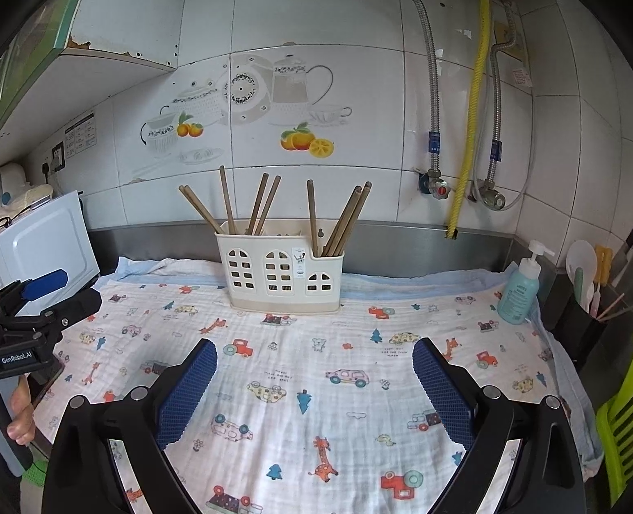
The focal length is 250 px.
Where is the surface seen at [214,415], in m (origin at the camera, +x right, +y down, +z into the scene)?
(-0.119, 0.184, 0.234)

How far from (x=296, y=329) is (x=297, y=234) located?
0.499 feet

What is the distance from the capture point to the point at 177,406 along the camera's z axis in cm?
6.7

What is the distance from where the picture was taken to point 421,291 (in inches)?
18.39

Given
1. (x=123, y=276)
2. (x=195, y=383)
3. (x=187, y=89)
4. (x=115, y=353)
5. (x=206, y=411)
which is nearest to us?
(x=195, y=383)

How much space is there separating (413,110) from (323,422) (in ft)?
1.70

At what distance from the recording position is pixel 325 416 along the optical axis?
0.800ft

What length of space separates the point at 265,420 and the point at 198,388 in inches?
7.81

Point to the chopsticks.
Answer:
(267, 205)

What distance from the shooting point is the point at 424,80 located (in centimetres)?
36.0

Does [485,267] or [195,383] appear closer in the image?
[195,383]

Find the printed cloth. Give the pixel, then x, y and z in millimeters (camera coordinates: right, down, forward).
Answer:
(313, 386), at (-3, 159, 284)

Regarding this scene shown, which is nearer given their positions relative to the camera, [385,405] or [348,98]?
[385,405]

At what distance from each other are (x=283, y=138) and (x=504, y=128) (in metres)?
0.47

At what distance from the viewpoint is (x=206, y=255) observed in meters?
0.52

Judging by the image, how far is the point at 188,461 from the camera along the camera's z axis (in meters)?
0.17

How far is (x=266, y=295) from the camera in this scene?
398 millimetres

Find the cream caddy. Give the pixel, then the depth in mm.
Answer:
(281, 275), 376 mm

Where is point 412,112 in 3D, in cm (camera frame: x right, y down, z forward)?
(17.9, -27.3, 39.4)

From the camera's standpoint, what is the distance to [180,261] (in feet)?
1.65
